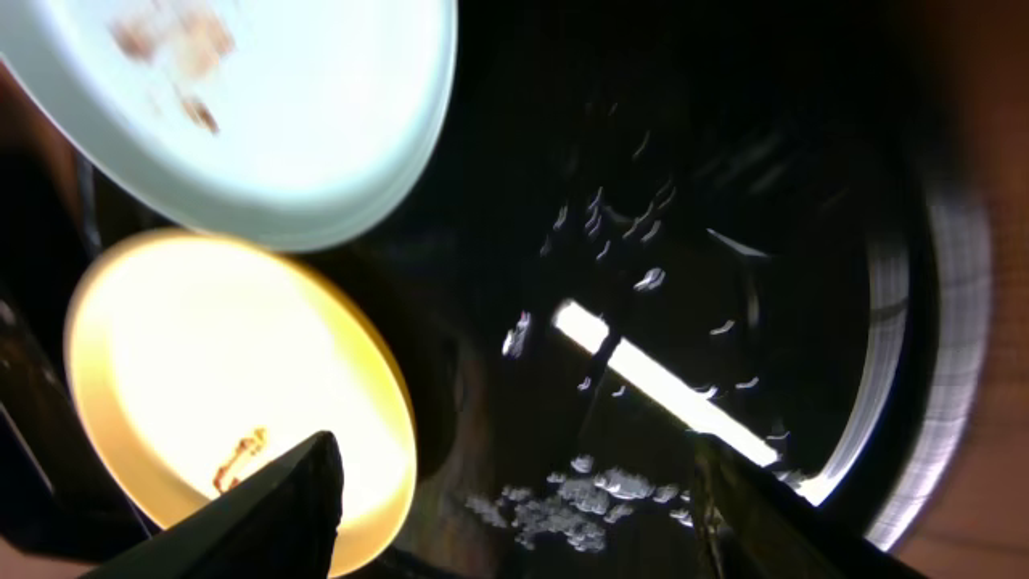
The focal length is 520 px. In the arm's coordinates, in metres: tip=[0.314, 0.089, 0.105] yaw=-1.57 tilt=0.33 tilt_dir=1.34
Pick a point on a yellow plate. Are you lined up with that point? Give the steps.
Yellow plate: pixel (222, 348)
Spot straight below the gripper: (603, 286)
Offset right in the image ≈ -0.185 m
Offset up in the image ≈ -0.053 m
Image right, in the arm's axes = (cos(yaw), sin(yaw)) = (cos(-1.57), sin(-1.57)) = (0.001, -1.000)
Image up, in the arm's axes = (-sin(yaw), cos(yaw)) = (1.000, 0.001)
Move = offset right * image right + offset up * image up = -0.185 * (0.001, -1.000) + (-0.053) * (1.000, 0.001) = (-0.053, 0.185) m
Target = tip + move = (0.314, 0.089) + (-0.053, 0.185) = (0.261, 0.274) m
Distance to move = sqrt((-0.053)^2 + 0.185^2) = 0.192 m
Lined up (within 0.02 m)? 0.192 >= 0.02, so no
